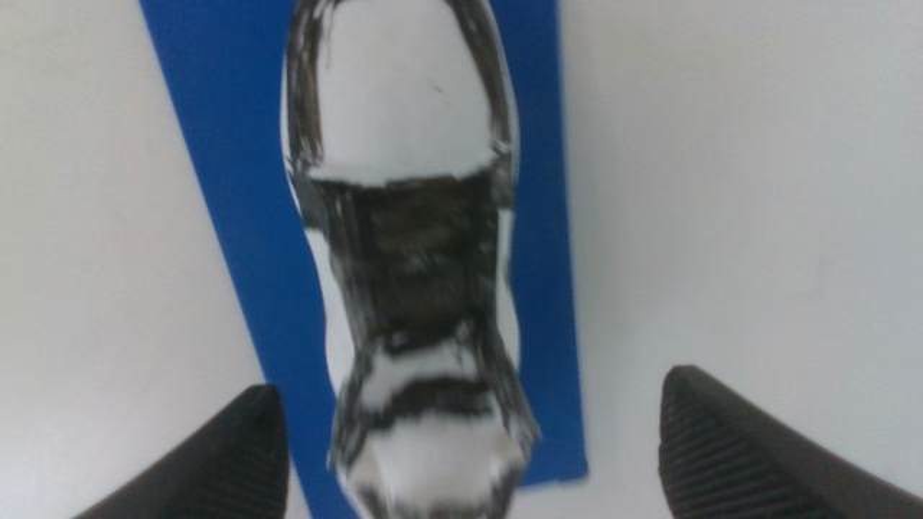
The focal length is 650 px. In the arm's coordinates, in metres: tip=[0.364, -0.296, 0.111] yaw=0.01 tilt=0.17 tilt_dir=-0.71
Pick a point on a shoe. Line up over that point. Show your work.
Shoe: pixel (411, 260)
Spot straight below the gripper: (480, 384)
Gap right in the picture ~ -0.011 m
Gap up in the picture ~ 0.023 m
Picture right, in the arm's axes = (cos(yaw), sin(yaw)) = (cos(0.01), sin(0.01)) = (1.000, 0.010)
Picture up, in the arm's axes = (-sin(yaw), cos(yaw)) = (-0.010, 1.000)
Move = gap right * picture right + gap up * picture up = -0.011 * (1.000, 0.010) + 0.023 * (-0.010, 1.000) = (-0.011, 0.023) m
Target = tip + move = (0.364, -0.296) + (-0.011, 0.023) = (0.353, -0.273) m
Distance to move = sqrt((-0.011)**2 + 0.023**2) = 0.025 m
Lined up to begin with (within 0.02 m)? 0.025 >= 0.02, so no
